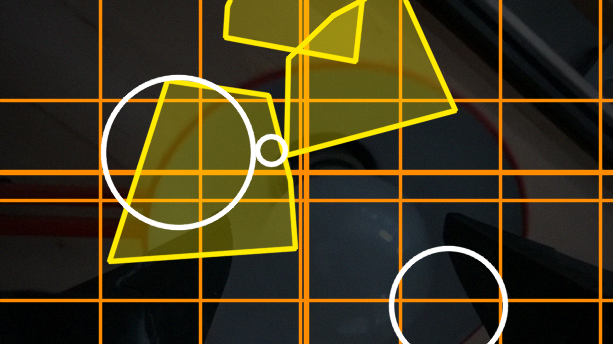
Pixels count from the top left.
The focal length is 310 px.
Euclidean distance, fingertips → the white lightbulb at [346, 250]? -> ~1.2 centimetres
